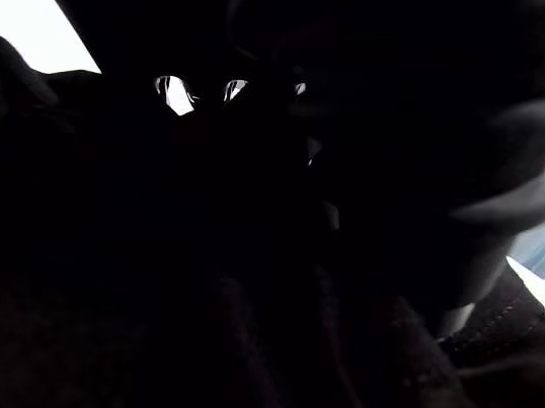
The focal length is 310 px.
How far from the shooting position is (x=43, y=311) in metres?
0.060

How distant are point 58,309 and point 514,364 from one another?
0.078 m

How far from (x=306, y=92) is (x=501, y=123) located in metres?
0.042

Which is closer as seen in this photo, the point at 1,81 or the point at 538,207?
the point at 538,207

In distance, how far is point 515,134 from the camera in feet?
0.207

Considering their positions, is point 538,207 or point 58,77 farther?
point 58,77

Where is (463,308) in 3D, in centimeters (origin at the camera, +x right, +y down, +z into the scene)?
(4.8, 2.6, 7.4)

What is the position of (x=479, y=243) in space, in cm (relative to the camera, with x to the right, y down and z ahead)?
(4.9, 0.9, 7.1)

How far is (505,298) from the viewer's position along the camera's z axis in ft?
0.258

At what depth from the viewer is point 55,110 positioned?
0.087 metres

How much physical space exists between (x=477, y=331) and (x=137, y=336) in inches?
3.20

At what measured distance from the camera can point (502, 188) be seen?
6.9cm

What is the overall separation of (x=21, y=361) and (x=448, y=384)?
0.048m

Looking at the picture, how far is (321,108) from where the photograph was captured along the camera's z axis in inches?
3.00

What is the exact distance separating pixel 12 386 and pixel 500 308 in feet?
0.319

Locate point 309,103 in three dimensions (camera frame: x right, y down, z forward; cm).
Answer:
(0.9, -2.4, 7.6)

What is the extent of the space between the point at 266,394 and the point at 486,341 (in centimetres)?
5.5

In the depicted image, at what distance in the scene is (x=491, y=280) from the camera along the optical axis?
0.231ft

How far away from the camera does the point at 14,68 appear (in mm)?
67

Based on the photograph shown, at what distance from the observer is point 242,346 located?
0.069 meters
